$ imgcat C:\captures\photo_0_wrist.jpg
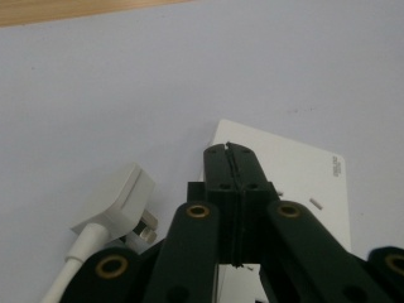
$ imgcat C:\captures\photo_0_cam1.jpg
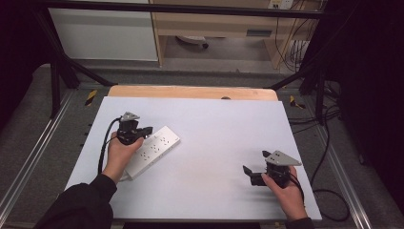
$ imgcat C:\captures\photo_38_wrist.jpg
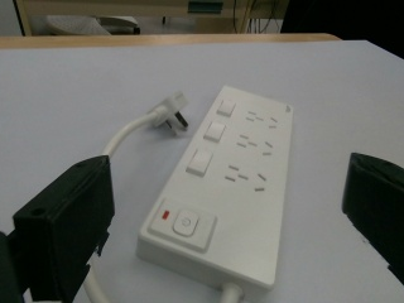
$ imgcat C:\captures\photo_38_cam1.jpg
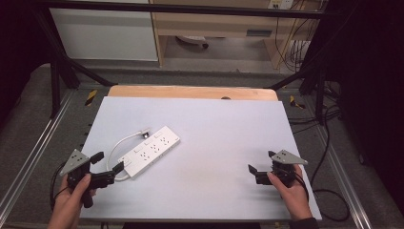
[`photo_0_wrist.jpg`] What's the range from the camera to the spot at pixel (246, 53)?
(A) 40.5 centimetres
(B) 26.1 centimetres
B

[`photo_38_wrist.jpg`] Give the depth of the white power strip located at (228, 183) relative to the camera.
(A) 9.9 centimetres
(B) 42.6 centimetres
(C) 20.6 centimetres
C

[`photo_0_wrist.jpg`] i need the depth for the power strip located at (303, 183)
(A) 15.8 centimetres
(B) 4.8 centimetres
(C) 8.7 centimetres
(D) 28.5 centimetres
A

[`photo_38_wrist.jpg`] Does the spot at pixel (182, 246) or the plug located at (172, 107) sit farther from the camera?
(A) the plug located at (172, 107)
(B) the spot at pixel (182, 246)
A

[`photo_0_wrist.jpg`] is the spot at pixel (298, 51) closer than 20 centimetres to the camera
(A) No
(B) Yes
A

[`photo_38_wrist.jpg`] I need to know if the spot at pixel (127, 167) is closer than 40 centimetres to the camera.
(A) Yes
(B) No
A

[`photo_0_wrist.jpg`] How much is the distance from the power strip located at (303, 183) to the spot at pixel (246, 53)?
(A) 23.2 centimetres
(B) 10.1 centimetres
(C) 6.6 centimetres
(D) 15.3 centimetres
D

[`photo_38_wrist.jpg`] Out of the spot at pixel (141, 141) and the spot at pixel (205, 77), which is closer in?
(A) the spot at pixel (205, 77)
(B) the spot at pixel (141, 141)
B

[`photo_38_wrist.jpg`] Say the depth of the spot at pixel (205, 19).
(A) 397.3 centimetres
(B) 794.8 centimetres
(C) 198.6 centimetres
C

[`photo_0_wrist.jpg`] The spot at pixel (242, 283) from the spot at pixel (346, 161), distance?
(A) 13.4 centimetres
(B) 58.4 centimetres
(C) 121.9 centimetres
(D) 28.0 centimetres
A

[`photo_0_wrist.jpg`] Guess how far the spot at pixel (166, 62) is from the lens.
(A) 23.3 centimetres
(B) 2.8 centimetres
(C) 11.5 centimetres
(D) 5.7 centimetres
A

